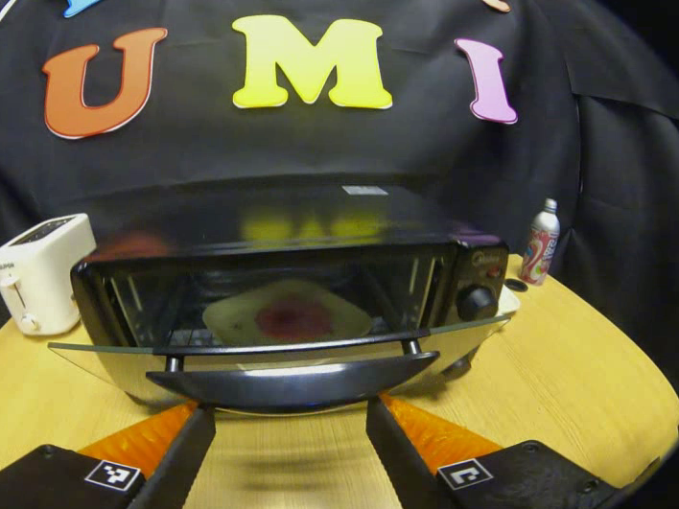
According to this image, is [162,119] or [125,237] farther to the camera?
[162,119]

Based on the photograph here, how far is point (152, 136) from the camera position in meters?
0.458

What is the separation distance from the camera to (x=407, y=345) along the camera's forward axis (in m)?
0.125

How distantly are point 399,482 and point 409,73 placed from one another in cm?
72.8

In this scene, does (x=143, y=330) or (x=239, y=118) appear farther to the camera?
(x=239, y=118)

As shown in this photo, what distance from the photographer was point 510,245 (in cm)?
77.0

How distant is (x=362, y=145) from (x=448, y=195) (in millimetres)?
238

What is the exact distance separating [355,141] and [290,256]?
1.558 feet

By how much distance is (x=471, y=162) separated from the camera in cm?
65.0

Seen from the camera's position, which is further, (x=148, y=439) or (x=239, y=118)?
(x=239, y=118)

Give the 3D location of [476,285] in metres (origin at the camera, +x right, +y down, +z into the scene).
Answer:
(0.102, 0.024, 0.211)

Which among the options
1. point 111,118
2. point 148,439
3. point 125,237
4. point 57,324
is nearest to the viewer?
point 148,439

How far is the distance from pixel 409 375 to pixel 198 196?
20.92 inches

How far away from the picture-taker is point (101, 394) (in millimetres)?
220

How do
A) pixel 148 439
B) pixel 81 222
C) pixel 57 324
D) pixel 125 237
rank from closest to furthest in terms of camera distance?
pixel 148 439
pixel 125 237
pixel 57 324
pixel 81 222

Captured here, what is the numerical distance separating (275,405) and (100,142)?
2.063 ft

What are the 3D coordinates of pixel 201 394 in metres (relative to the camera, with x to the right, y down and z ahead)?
(-0.053, 0.062, 0.099)

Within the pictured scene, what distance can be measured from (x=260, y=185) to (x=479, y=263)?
17.76 inches

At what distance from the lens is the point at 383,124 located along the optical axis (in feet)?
1.878

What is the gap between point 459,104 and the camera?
23.42 inches

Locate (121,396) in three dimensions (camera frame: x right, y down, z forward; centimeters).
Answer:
(-22.4, 16.7, 22.7)

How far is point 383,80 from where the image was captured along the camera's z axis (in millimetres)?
540

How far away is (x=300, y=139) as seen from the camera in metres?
0.542
